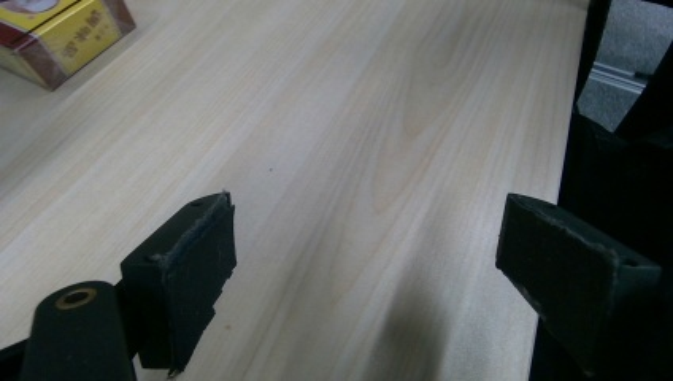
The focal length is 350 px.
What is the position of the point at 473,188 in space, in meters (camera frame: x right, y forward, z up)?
(0.059, 0.148, 0.001)

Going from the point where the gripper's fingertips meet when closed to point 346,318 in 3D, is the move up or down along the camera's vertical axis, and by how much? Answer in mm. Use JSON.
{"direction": "down", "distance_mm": 37}

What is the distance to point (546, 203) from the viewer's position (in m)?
0.085

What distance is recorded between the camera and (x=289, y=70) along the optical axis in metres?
0.179

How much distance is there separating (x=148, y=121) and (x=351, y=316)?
127 millimetres

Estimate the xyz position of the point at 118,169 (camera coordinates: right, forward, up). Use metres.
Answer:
(-0.094, 0.147, 0.009)

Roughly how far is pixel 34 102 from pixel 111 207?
3.03 inches

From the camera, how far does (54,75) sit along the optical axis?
0.539ft

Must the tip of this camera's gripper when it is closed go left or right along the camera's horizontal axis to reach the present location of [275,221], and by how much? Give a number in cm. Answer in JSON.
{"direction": "left", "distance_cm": 3.4}

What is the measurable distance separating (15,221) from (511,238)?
0.177 meters

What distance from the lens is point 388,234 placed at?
136 millimetres

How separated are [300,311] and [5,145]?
150 mm

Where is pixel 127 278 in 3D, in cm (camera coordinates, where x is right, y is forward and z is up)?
(-3.7, 6.1, -1.6)

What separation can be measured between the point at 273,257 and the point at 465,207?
81mm

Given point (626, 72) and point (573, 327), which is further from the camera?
point (626, 72)

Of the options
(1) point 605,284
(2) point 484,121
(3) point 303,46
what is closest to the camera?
(1) point 605,284

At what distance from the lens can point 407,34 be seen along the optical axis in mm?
198

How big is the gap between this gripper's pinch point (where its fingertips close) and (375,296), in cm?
3.3

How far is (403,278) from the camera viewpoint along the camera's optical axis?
0.128 meters

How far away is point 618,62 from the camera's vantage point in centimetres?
111.1

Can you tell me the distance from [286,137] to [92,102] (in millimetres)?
96

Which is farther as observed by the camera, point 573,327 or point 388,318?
point 388,318

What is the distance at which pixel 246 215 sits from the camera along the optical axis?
13.8cm

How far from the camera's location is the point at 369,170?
0.494 feet

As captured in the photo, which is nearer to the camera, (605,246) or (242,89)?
(605,246)

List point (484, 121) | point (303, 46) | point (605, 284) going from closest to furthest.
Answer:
point (605, 284)
point (484, 121)
point (303, 46)

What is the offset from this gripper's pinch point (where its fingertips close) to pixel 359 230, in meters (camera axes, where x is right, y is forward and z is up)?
(-0.001, 0.023, -0.008)
